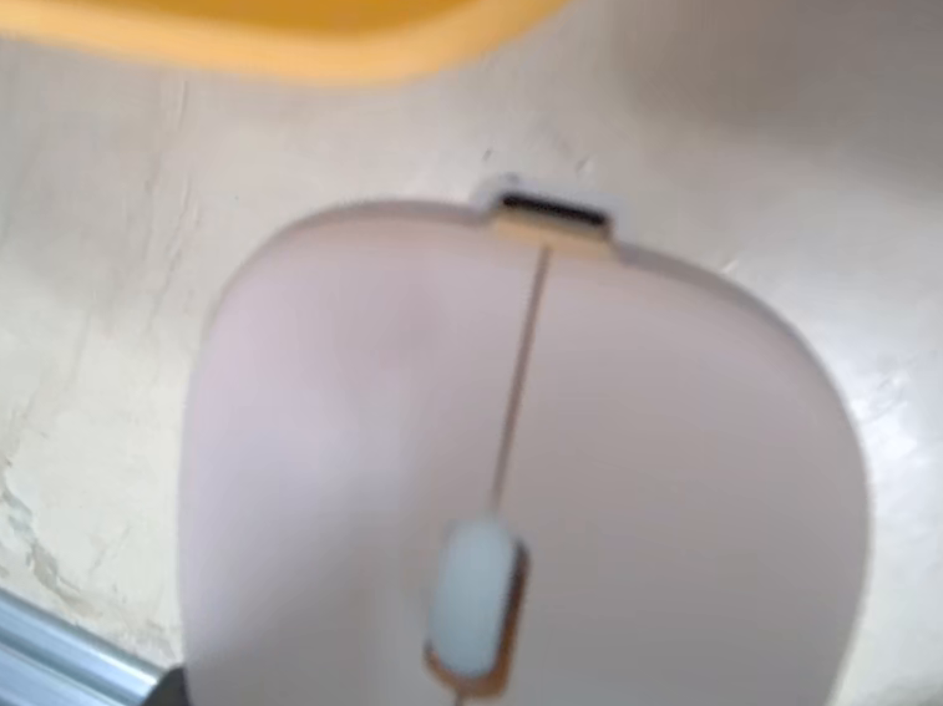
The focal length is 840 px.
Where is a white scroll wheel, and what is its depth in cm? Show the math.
Pixel: (482, 548)
Edge pixels: (458, 676), (487, 519)
Size in pixels = √((487 - 458)² + (676 - 519)²) = 160 px
True size ≈ 1.4 cm
Depth = focal length × true size / size in pixels = 840 × 1.4 / 160 = 7.3 cm
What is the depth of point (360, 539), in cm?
7.3
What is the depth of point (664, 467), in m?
0.07
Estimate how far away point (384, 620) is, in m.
0.07
